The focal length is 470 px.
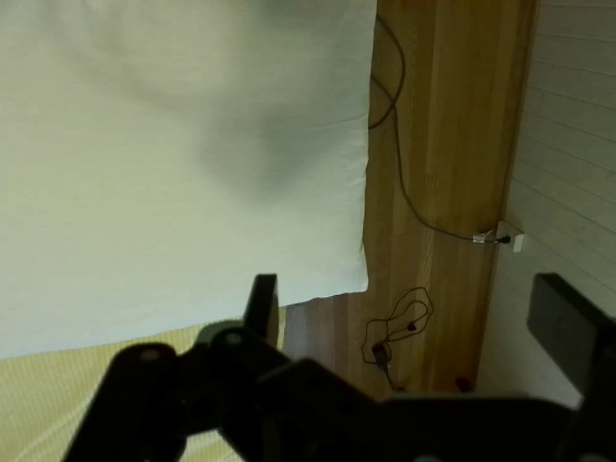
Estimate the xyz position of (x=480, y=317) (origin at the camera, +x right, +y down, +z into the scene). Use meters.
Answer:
(0.776, 0.392, 2.102)

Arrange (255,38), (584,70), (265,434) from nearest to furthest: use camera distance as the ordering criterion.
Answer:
(265,434) < (255,38) < (584,70)

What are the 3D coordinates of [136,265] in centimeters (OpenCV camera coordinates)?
(-17.5, 3.5, 48.4)

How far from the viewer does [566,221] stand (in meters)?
1.55

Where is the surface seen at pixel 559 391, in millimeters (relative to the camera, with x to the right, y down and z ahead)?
(962, 614, 1774)

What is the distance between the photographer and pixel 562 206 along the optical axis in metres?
1.56

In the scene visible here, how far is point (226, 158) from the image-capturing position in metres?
0.46

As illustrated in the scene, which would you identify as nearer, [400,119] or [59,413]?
[59,413]

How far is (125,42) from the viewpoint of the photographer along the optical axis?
37.8 cm

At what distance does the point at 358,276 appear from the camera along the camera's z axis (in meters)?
0.61

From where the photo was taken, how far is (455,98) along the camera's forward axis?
1.58m

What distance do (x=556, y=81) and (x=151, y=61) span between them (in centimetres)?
147.6

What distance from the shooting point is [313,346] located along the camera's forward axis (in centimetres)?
197.2

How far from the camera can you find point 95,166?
421 millimetres

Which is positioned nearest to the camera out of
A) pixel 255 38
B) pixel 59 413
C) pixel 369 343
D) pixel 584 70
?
pixel 255 38

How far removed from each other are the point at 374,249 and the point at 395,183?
0.892 feet

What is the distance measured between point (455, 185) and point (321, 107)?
1377 millimetres

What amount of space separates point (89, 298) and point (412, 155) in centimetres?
132.5

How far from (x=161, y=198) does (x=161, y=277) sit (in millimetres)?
92

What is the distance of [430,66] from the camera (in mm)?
1510

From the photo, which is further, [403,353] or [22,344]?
[403,353]

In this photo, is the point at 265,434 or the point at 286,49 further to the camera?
the point at 286,49

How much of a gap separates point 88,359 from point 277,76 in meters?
0.38
